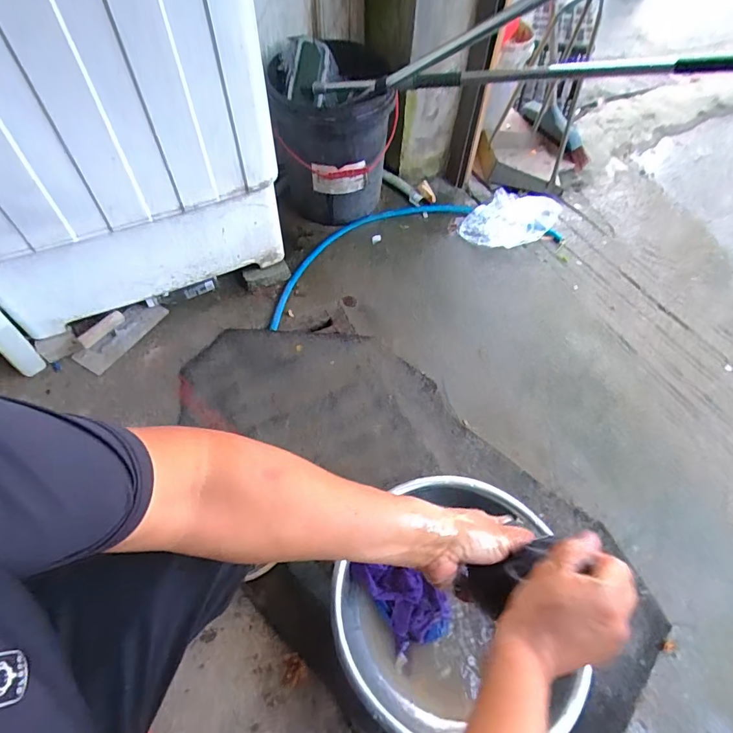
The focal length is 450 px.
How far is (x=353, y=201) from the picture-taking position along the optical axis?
50.19 inches

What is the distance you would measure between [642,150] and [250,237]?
156.5cm

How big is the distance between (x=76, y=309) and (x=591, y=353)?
125.6cm

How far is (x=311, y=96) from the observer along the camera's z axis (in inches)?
42.42

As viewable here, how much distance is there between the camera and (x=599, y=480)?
0.96 metres

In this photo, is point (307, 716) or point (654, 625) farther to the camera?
point (654, 625)

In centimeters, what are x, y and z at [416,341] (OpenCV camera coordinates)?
(12.7, -6.4, 114.7)

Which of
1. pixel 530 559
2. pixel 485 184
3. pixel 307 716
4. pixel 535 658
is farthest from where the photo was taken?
pixel 485 184

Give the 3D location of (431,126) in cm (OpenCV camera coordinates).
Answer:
(18.9, -69.8, 129.9)

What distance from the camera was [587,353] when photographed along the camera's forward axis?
114.1 cm

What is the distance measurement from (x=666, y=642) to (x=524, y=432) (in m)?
0.45

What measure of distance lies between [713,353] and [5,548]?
4.910 ft

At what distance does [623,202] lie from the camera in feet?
5.08

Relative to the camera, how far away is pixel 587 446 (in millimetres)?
1005

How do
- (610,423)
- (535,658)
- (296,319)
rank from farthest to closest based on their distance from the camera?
(296,319), (610,423), (535,658)

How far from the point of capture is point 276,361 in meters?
1.11

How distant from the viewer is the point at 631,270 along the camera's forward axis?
1.39 metres

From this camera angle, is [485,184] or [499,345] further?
[485,184]

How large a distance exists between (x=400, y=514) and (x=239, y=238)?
35.23 inches

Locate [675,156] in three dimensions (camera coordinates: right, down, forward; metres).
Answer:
(1.188, -0.807, 1.714)

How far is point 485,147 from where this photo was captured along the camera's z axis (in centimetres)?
142.8

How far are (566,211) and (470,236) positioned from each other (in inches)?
16.36
